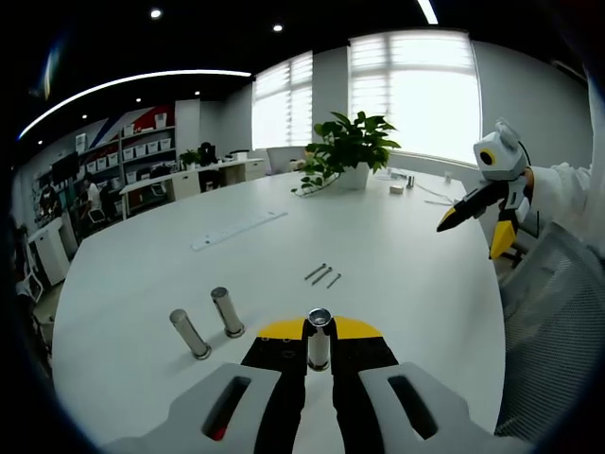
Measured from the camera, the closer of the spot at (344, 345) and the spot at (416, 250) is the spot at (344, 345).
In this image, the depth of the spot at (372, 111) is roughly 2181 millimetres.
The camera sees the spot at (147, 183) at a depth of 2059 millimetres.
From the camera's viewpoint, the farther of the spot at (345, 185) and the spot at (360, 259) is the spot at (345, 185).
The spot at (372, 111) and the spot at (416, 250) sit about 2455 millimetres from each other.
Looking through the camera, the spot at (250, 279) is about 307 millimetres away.
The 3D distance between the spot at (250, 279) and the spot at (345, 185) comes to 687 millimetres.
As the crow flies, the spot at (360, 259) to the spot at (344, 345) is 294 millimetres.
